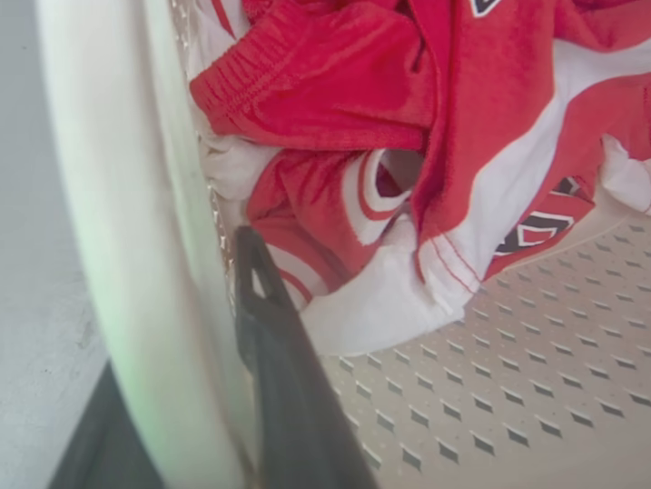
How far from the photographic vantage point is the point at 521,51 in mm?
168

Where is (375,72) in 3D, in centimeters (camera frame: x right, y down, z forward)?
(1.8, -6.3, 16.6)

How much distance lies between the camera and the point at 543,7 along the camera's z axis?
16.0 centimetres

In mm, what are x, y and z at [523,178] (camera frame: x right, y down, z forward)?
(74, -26, 188)

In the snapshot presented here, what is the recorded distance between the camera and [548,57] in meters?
0.170

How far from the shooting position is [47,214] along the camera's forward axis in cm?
28.4

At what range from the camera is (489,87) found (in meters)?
0.170

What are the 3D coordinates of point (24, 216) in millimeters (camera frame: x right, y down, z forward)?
(-214, -19, 282)

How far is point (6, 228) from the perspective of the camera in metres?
0.280

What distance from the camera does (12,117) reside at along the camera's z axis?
0.930ft

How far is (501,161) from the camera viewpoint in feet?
0.593

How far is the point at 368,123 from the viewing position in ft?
0.559
